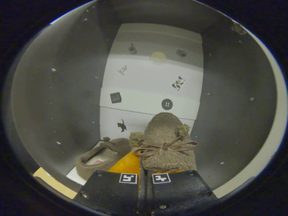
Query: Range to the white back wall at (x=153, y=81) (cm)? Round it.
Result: It's about 29 centimeters away.
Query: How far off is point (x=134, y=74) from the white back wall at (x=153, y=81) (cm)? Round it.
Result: ~7 centimeters
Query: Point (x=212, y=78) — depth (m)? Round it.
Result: It's roughly 0.22 meters from the lens.
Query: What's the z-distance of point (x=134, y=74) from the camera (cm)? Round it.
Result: I'd estimate 29 centimeters.
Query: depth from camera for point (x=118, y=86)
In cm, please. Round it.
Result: Roughly 30 centimeters from the viewpoint.
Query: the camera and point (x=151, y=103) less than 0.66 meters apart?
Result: yes
